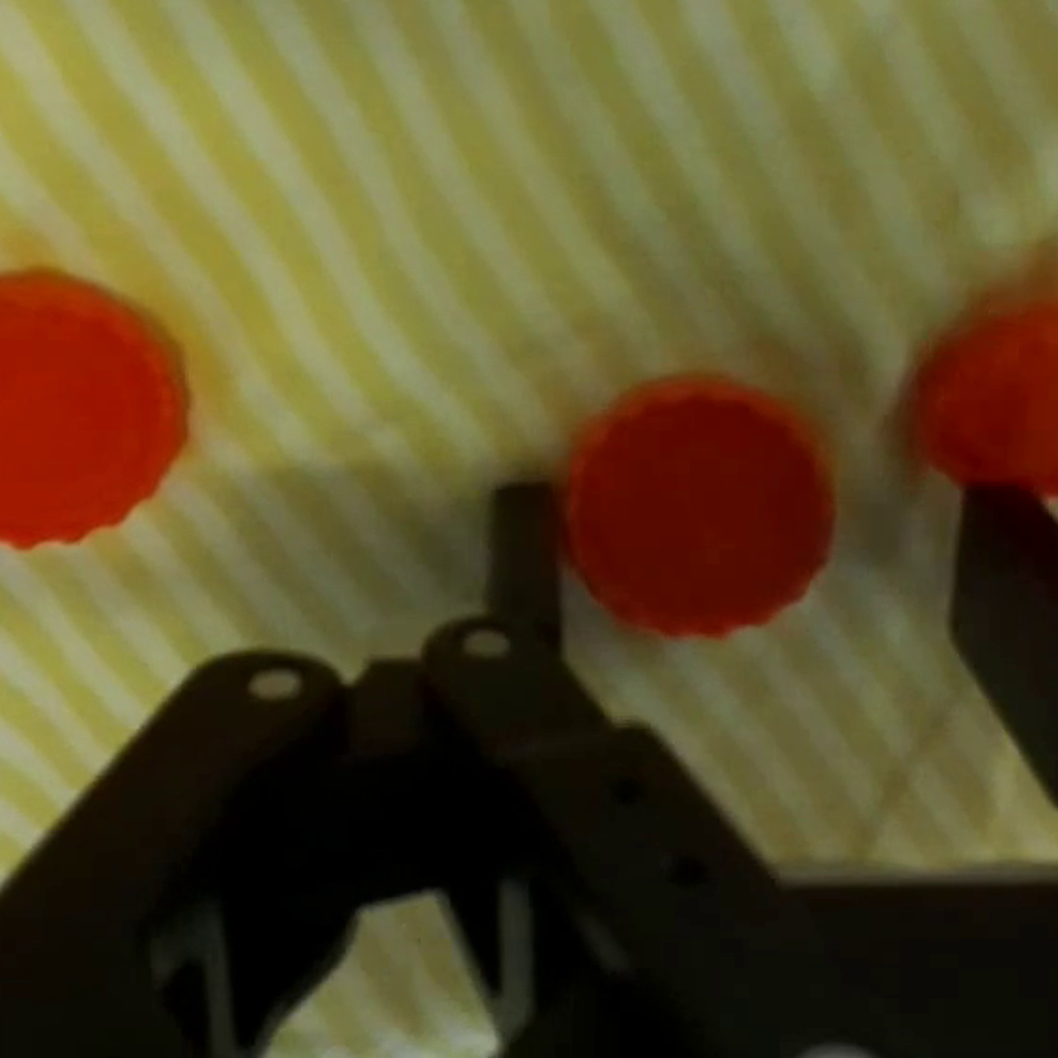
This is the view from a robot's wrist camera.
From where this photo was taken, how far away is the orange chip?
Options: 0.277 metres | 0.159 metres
0.159 metres
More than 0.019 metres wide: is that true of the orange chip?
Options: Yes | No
Yes
